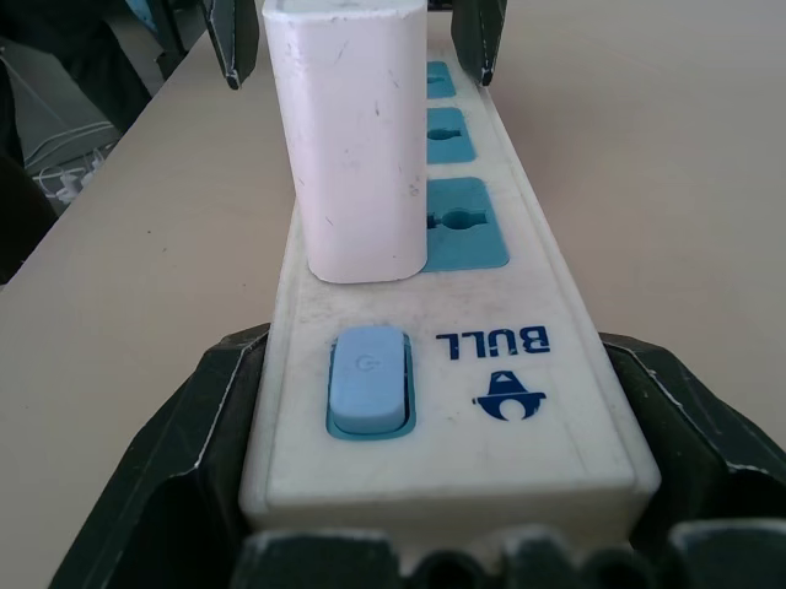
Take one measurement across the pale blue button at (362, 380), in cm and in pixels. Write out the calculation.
Physical size ~ 1.0 cm
Endpoints: (332, 380), (404, 380)
Size in pixels = 404 - 332 = 72 px
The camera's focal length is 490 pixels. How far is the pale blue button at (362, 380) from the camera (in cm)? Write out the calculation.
Depth = focal length * physical size / size in pixels = 490 * 1.0 / 72 = 6.8 cm
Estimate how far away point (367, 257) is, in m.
0.086
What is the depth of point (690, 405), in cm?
6.4
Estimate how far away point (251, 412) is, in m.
0.072
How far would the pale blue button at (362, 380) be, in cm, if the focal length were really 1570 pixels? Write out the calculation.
Depth = focal length * physical size / size in pixels = 1570 * 1.0 / 72 = 21.8 cm
